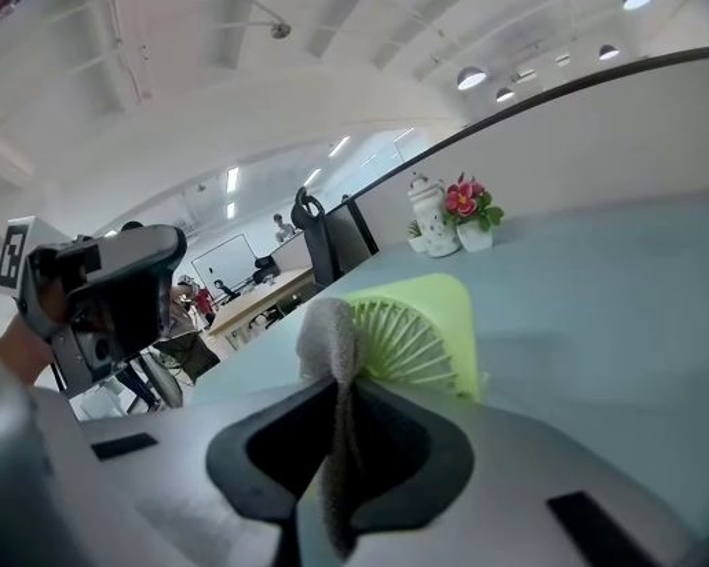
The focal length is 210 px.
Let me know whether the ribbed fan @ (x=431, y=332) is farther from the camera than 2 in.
yes
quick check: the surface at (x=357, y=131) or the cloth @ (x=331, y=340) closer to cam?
the cloth @ (x=331, y=340)
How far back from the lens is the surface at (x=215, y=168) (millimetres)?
1845 mm
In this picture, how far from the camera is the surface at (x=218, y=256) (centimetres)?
349.9 cm
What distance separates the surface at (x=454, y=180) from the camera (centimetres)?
49.0 cm
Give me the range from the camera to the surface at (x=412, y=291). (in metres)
0.116 m
